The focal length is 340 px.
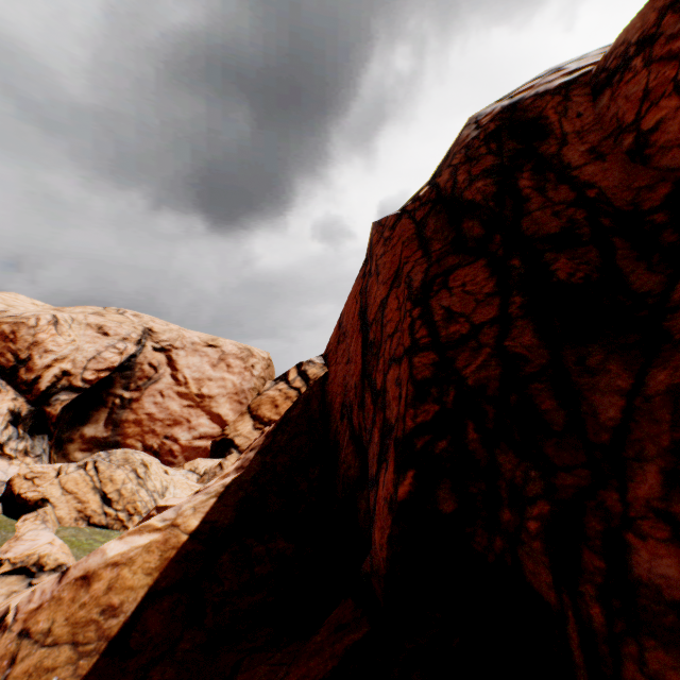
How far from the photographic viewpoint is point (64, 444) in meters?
31.4

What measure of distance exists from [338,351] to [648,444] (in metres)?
9.87

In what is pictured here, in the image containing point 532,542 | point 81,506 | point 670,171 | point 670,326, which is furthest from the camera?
point 81,506

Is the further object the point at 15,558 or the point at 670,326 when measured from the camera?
the point at 15,558

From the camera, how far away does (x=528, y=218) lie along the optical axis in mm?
6512

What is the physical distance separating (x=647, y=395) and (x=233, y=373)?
134 ft

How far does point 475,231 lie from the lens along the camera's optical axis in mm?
6973

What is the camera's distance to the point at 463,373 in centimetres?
528

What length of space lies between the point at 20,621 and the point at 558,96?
57.0 ft

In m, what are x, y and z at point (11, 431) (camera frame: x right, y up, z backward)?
(-26.63, -7.44, -27.53)

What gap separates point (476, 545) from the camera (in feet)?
15.5

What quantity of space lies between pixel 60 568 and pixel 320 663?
655 inches

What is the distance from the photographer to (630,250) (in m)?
5.36

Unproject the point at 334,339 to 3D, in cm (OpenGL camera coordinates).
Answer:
(-24, 2, -1393)

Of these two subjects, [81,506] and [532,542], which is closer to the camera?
[532,542]

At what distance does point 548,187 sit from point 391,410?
5353 millimetres

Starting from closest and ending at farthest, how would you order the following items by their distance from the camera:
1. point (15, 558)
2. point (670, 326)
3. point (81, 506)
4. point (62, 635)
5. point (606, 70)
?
point (670, 326) < point (606, 70) < point (62, 635) < point (15, 558) < point (81, 506)

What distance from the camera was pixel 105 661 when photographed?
7457mm

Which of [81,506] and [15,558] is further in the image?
[81,506]

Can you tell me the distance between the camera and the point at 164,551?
9.02m

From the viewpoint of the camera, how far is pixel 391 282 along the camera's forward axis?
8.62 meters

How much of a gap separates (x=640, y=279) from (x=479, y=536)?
14.6ft

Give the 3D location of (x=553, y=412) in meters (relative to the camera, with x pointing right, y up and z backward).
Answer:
(2.78, -0.95, -4.43)
